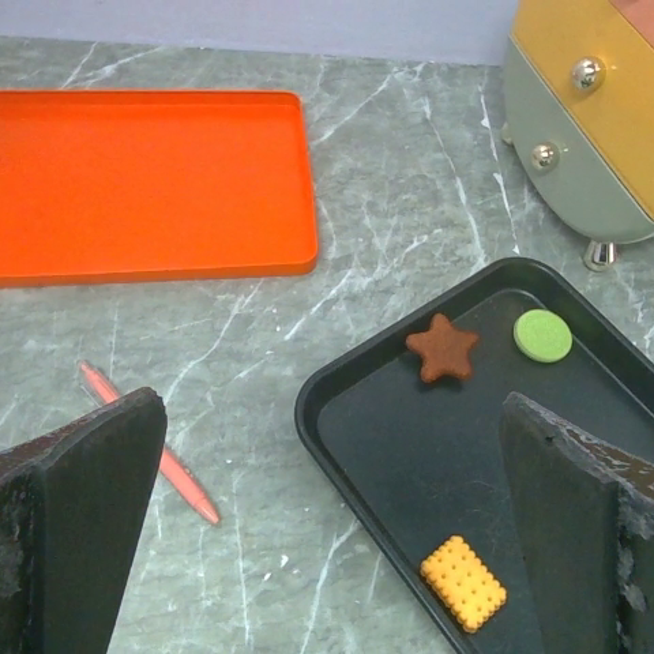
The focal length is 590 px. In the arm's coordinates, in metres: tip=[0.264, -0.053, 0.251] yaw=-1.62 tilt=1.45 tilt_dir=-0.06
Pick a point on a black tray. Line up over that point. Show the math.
Black tray: at (399, 435)
Where the gripper would land: (294, 573)
Error right in the image ≈ 0.066 m
Error up in the image ≈ 0.091 m
Image right, in the arm's axes = (cos(yaw), sin(yaw)) = (cos(-1.62), sin(-1.62)) = (-0.049, -0.999)
Image up, in the arm's axes = (-sin(yaw), cos(yaw)) = (0.999, -0.049)
Move = error right × image right + error up × image up = 0.066 × (-0.049, -0.999) + 0.091 × (0.999, -0.049) = (0.088, -0.070) m
New position = tip + move = (0.264, -0.053) + (0.088, -0.070) = (0.352, -0.123) m
Distance to move = √(0.088² + (-0.070)²) = 0.112 m
Lined up before moving (within 0.02 m)? 0.112 ≥ 0.02, so no
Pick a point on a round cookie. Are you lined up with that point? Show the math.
Round cookie: at (544, 339)
Where the gripper would land: (294, 573)
Error right in the image ≈ 0.176 m
Error up in the image ≈ 0.169 m
Image right, in the arm's axes = (cos(yaw), sin(yaw)) = (cos(-1.62), sin(-1.62)) = (-0.049, -0.999)
Image up, in the arm's axes = (-sin(yaw), cos(yaw)) = (0.999, -0.049)
Move = error right × image right + error up × image up = 0.176 × (-0.049, -0.999) + 0.169 × (0.999, -0.049) = (0.160, -0.184) m
New position = tip + move = (0.264, -0.053) + (0.160, -0.184) = (0.424, -0.237) m
Distance to move = √(0.160² + (-0.184)²) = 0.244 m
Lined up (within 0.02 m)? 0.244 ≥ 0.02, so no
